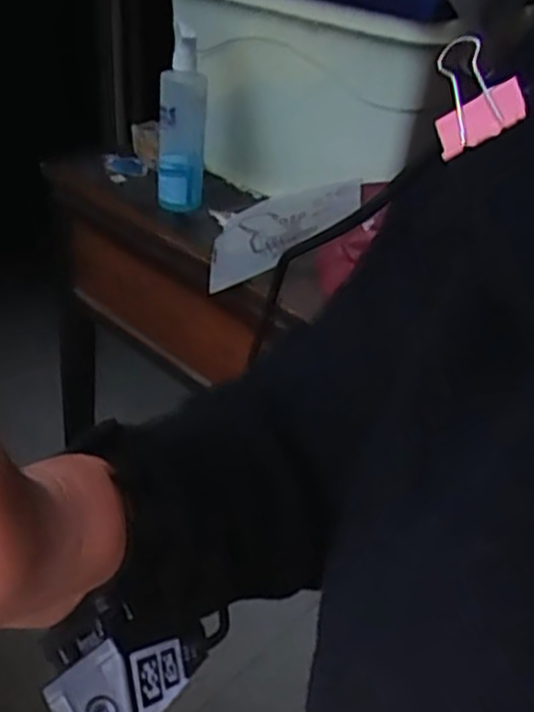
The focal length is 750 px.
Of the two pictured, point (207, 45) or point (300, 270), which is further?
point (207, 45)

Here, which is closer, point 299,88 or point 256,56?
point 299,88

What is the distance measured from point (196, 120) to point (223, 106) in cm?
10.5

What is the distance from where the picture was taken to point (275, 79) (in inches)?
42.14

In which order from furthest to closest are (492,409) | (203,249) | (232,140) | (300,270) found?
(232,140), (203,249), (300,270), (492,409)

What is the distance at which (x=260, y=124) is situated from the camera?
1.116m

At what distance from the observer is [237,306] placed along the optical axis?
97.8cm

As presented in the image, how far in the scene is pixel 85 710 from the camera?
0.238 metres

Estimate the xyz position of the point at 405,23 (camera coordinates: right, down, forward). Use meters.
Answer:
(0.159, -0.382, 0.865)

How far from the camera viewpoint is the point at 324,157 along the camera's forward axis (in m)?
0.983

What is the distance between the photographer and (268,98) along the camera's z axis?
1.094m

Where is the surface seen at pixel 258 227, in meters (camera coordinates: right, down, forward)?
(-0.012, -0.169, 0.989)

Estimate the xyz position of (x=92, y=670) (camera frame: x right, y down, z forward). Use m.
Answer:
(-0.056, 0.101, 0.241)

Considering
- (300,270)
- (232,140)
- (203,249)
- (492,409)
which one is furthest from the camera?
(232,140)

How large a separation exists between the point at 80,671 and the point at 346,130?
2.756 ft

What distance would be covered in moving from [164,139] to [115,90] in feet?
5.577

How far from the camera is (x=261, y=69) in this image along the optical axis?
3.546 ft

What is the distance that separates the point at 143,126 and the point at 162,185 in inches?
8.00

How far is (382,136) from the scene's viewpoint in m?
0.976

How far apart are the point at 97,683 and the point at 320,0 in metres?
0.870

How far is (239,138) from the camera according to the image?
1134 millimetres

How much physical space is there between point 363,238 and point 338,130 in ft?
0.814
